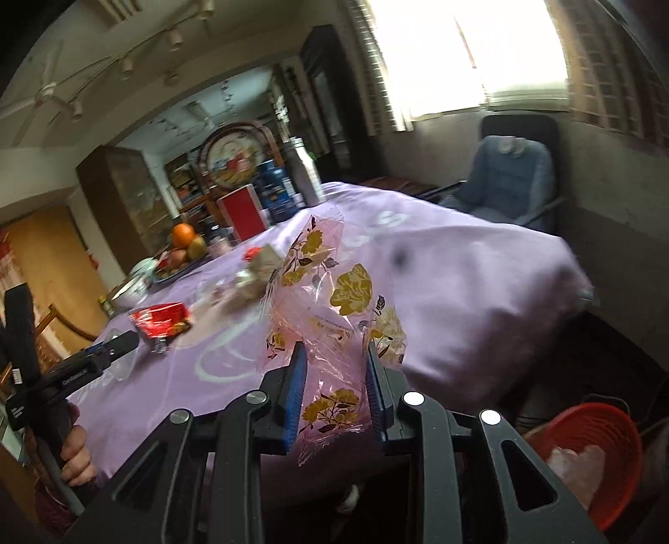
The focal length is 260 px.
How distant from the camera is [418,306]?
22.5 cm

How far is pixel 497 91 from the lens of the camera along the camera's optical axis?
665 mm

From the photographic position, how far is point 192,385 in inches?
9.75

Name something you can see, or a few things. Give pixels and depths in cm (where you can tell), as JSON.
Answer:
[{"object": "pink flowered plastic bag", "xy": [335, 301], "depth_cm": 13.2}, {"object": "red mesh bin", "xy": [594, 452]}]

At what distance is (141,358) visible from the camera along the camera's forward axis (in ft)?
1.115

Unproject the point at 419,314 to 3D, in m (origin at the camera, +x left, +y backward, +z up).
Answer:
(-0.072, -0.216, -0.026)

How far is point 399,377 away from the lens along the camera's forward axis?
0.304 feet

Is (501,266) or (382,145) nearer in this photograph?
(501,266)

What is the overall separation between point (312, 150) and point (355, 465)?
9.955 feet

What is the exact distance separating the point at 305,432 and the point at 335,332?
0.057 meters

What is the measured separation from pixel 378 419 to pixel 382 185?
1.683m

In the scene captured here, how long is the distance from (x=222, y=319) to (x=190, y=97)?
3.771m

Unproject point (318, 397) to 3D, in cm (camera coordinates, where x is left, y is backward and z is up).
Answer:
(0.9, -12.0, -5.6)

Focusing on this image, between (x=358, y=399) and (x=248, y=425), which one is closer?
(x=248, y=425)

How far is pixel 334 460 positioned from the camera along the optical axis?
155mm

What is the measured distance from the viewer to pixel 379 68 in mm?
996

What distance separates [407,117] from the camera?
1.187 meters

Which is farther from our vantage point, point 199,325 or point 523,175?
point 523,175
